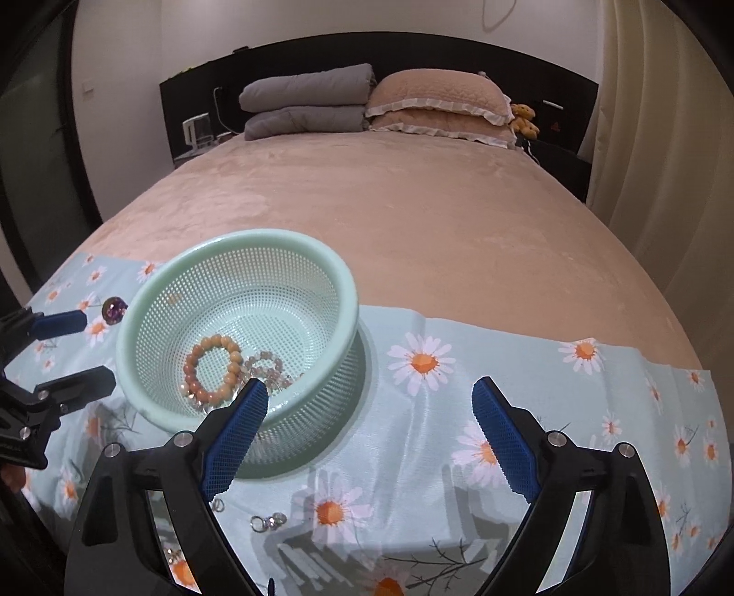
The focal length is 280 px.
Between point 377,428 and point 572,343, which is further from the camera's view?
point 572,343

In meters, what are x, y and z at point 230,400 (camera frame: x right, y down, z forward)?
(-0.119, 0.084, 0.217)

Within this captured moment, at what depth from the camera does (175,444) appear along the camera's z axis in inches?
2.52

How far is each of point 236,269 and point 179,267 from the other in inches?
2.52

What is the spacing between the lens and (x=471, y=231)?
1.350 ft

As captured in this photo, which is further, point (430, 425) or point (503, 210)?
point (503, 210)

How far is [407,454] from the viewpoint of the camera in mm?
190

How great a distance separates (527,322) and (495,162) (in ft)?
2.379

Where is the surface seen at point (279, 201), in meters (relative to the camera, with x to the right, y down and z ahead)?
(-0.165, -0.197, 0.494)

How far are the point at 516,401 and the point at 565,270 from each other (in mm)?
259

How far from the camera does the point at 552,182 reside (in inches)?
27.81

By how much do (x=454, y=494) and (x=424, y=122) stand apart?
1.337 meters

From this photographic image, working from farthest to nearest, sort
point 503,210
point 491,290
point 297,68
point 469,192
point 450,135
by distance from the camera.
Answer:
point 297,68
point 450,135
point 469,192
point 503,210
point 491,290

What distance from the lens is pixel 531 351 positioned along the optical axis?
0.802 ft

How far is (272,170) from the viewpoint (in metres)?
0.658

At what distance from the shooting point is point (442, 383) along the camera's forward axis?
0.224 m

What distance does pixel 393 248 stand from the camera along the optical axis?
0.376 metres

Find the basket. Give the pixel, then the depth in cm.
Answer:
(349,294), 20.6 cm
